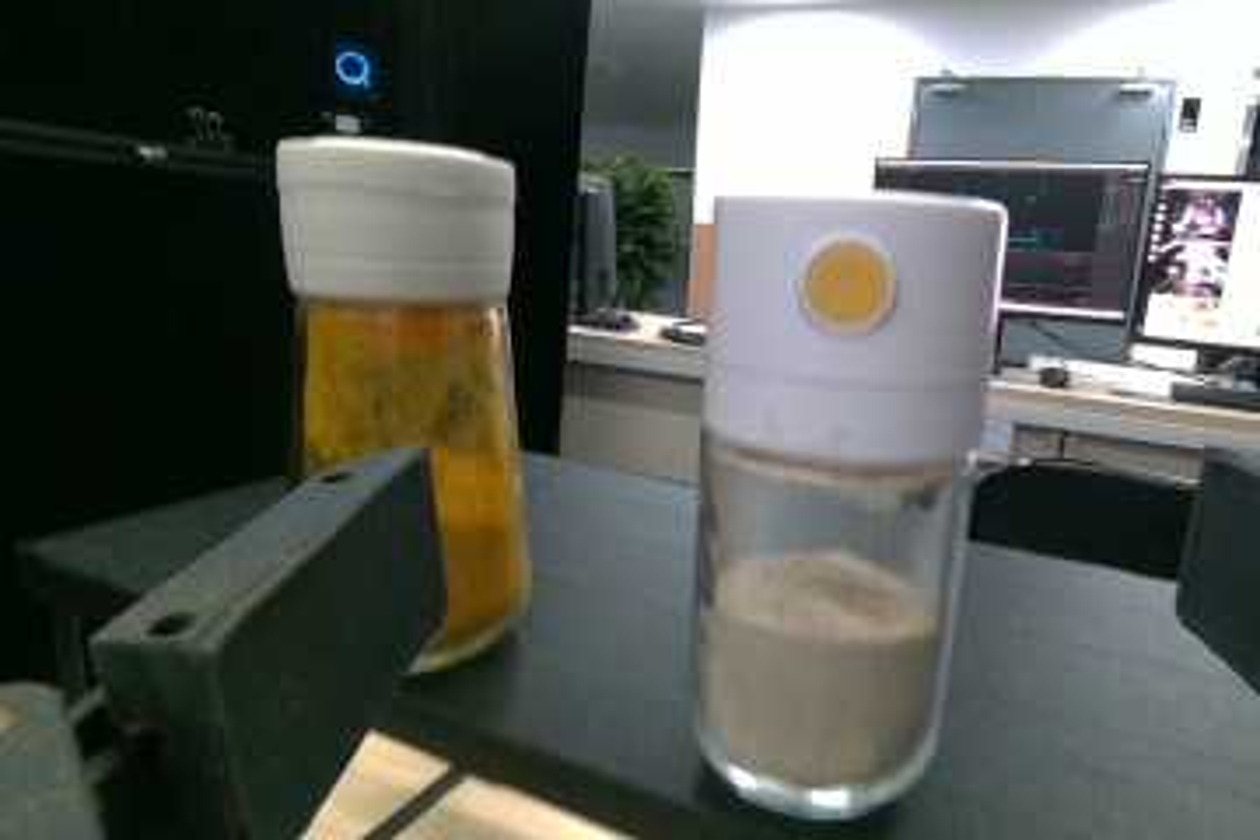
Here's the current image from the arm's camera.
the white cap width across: 4 cm.
